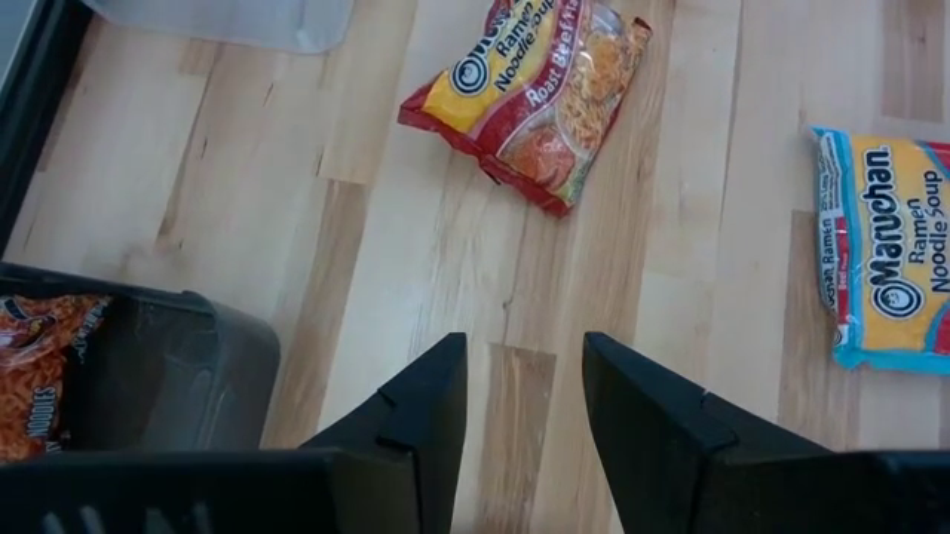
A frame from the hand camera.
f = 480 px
tool tip to the blue-edged yellow packet at column 882, row 175: 11 inches
fingertip approach offset of the red-yellow packet at column 520, row 106: 8 inches
wrist frame vert delta from the gripper axis to the red-yellow packet at column 520, row 106: up by 2 inches
